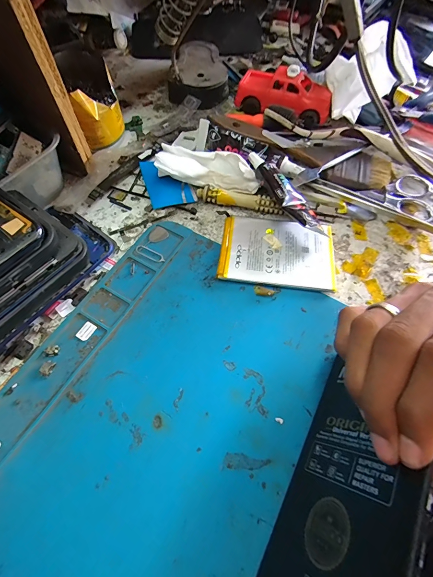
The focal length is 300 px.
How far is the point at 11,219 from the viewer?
17.1 cm

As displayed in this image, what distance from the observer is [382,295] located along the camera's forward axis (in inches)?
8.71

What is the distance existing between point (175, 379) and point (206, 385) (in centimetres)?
2.0

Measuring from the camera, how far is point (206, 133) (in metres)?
0.282

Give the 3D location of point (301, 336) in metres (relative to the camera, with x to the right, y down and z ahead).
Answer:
(0.058, 0.032, 0.205)

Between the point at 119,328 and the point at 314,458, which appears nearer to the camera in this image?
the point at 314,458

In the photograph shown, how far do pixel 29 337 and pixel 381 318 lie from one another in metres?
0.213

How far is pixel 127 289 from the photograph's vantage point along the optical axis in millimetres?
221

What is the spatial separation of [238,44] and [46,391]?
45.5cm

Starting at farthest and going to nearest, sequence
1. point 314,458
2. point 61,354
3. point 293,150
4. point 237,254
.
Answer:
1. point 293,150
2. point 237,254
3. point 61,354
4. point 314,458

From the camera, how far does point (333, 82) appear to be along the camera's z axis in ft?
1.008

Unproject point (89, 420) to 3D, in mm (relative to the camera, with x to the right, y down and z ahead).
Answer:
(-76, 79, 180)

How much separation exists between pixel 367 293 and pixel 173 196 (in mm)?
176

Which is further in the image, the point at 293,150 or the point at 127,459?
the point at 293,150

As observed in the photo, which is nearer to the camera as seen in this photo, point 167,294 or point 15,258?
point 15,258

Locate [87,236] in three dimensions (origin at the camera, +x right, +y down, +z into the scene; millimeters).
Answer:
(-103, -42, 243)

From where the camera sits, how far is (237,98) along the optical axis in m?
0.313

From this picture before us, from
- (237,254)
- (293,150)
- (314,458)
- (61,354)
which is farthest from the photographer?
(293,150)

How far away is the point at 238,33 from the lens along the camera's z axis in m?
0.403

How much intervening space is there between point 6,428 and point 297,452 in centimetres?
16.9

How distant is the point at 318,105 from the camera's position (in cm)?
29.5

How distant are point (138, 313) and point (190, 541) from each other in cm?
13.2

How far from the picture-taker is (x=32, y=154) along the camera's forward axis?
24.1 centimetres
